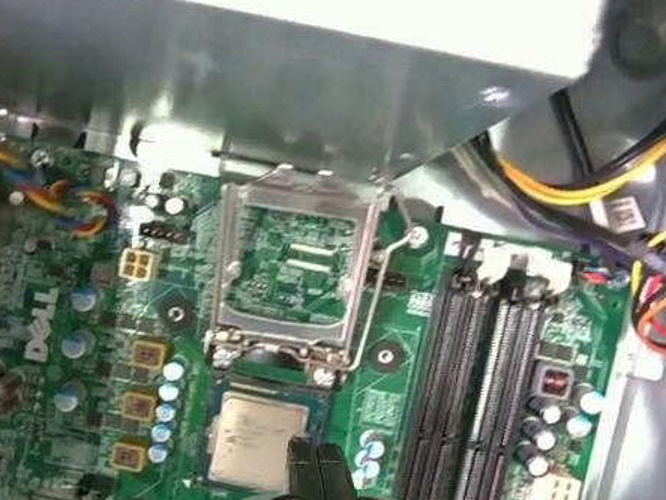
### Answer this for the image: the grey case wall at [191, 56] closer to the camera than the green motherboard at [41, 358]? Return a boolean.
true

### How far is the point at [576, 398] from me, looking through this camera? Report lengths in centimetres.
21.2 centimetres

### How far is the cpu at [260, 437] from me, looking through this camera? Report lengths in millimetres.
202 millimetres

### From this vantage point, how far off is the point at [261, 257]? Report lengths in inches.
8.2 inches

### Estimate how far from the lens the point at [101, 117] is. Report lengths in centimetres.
18.0 centimetres

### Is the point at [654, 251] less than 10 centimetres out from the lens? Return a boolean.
false

